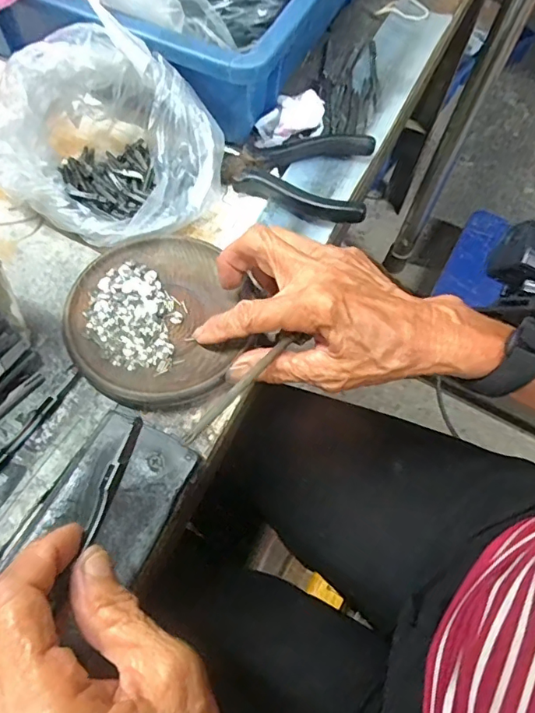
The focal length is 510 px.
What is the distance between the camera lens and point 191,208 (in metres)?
0.344

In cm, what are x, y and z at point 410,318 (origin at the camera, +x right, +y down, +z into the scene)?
(7.7, -2.0, 27.5)

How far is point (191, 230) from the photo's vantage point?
0.352 m

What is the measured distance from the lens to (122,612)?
0.560 ft

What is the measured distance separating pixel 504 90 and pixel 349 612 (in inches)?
64.97

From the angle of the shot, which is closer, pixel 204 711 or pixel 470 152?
pixel 204 711

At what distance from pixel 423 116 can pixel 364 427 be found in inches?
33.73

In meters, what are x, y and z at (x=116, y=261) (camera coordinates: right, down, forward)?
(-0.096, -0.060, 0.322)

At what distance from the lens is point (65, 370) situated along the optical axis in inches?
11.65

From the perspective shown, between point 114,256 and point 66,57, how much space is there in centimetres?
11.7

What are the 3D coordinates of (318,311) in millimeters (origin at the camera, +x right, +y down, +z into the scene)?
(26, -23, 258)

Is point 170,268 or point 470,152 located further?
point 470,152

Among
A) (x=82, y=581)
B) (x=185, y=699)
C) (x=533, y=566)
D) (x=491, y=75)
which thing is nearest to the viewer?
(x=185, y=699)

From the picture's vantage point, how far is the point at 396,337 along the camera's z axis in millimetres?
269

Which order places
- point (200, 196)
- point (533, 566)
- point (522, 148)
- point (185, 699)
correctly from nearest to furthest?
point (185, 699) < point (533, 566) < point (200, 196) < point (522, 148)

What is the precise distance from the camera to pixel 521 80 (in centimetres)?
155.2

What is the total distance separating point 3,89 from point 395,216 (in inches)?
41.97

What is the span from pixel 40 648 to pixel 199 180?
0.289 meters

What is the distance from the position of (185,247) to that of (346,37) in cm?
28.5

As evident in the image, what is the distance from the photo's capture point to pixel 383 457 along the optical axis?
1.322 ft

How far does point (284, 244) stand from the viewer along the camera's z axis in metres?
0.277

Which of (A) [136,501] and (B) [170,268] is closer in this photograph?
(A) [136,501]

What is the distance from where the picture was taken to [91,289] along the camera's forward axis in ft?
1.014
